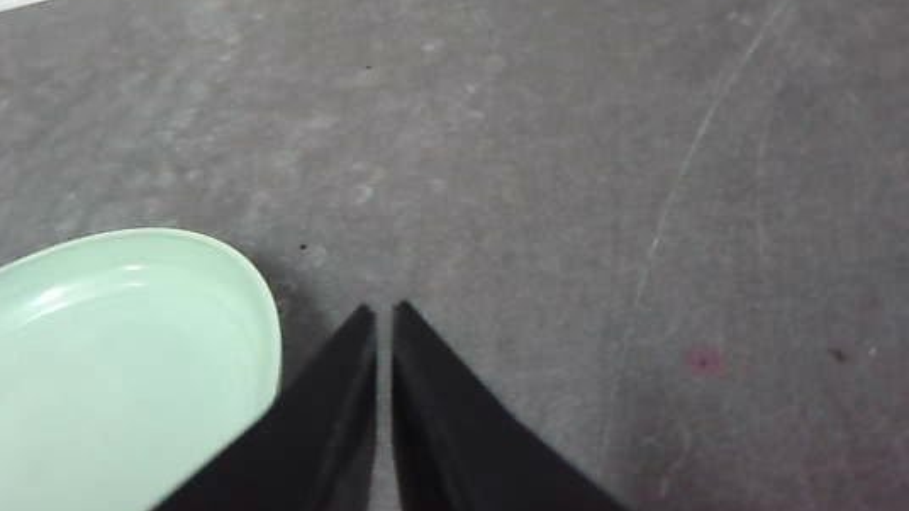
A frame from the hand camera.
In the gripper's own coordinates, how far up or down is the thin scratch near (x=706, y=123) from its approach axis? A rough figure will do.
Down: 4 cm
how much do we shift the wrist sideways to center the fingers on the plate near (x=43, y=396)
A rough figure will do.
Left: 13 cm
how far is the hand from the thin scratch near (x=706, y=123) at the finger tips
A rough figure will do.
26 cm
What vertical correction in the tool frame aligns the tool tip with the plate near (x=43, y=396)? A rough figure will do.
Down: 13 cm
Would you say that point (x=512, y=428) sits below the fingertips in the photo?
Yes
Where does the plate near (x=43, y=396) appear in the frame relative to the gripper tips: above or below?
Below
